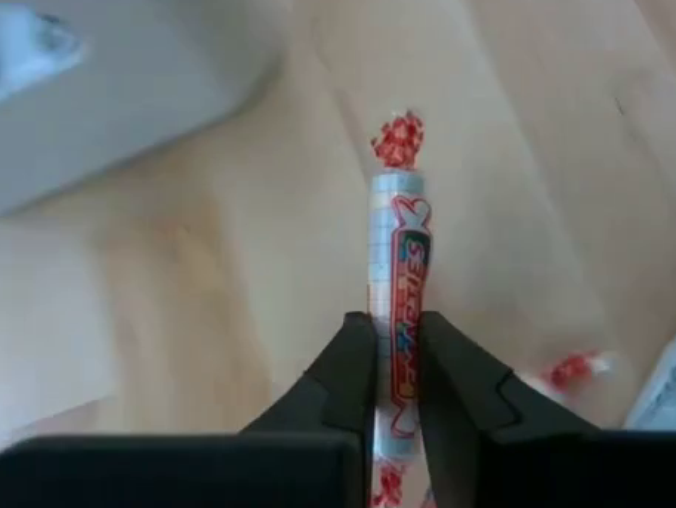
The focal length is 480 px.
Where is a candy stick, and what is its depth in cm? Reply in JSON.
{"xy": [400, 211], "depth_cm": 10.6}
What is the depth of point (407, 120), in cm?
11.4
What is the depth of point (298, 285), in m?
0.134
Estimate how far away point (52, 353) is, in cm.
14.2
